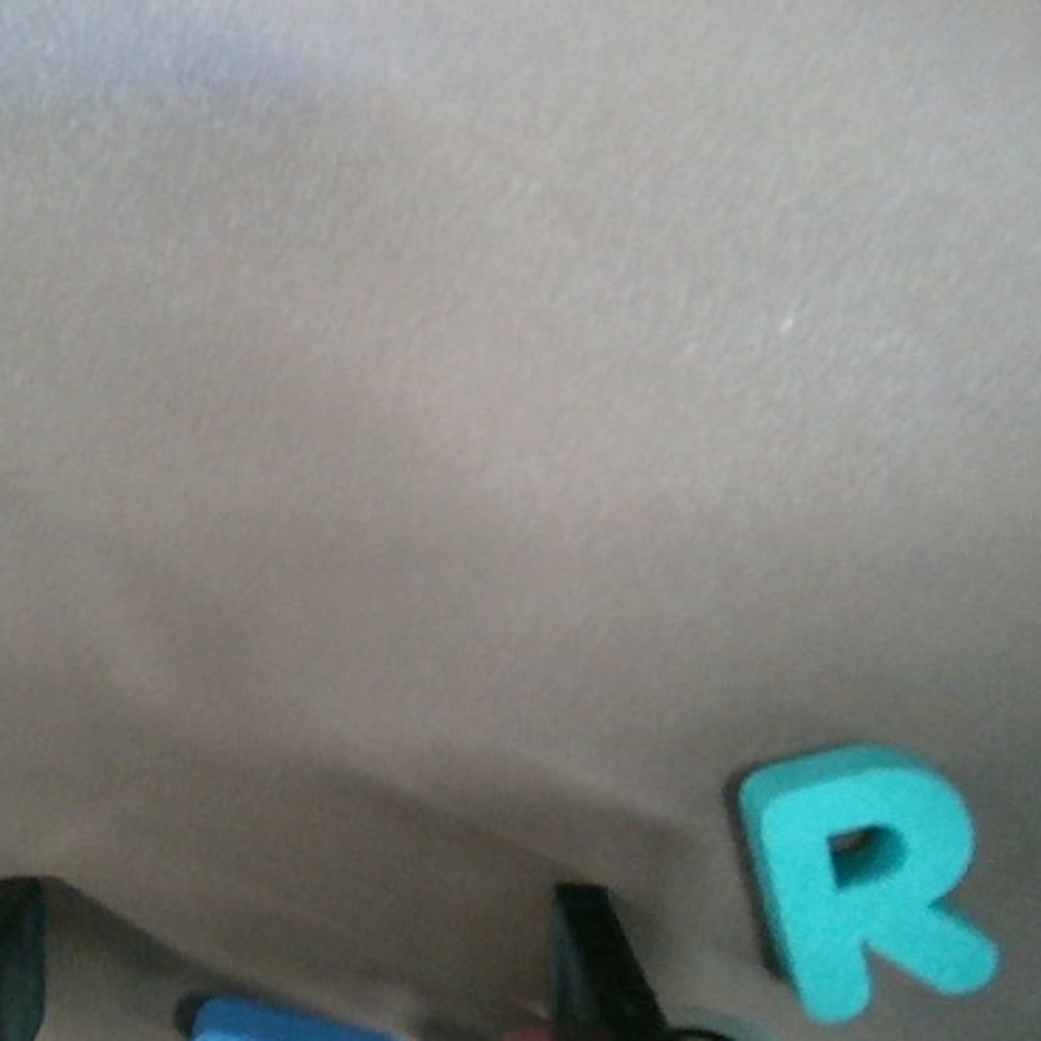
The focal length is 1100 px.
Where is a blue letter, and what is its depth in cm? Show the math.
Position in the image: (872, 895)
Opposite edges: (765, 901), (969, 855)
Span in the image = sqrt((969 - 765)**2 + (901 - 855)**2) = 209 px
Physical span ~ 2.6 cm
Distance from the camera = focal length * physical span / span in the image = 1100 * 2.6 / 209 = 13.7 cm
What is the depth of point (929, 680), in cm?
13.8
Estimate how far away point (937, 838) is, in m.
0.135
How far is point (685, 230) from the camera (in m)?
0.126
